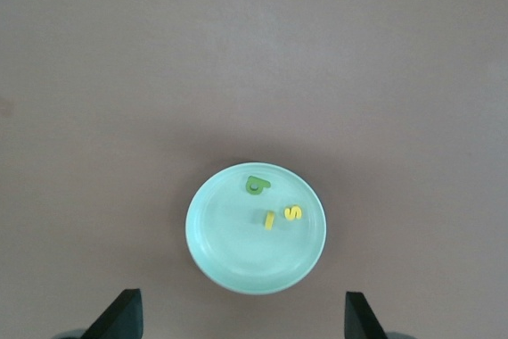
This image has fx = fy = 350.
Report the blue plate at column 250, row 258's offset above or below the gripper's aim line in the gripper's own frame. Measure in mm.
down by 105 millimetres
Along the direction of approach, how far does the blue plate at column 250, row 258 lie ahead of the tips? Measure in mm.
340 millimetres
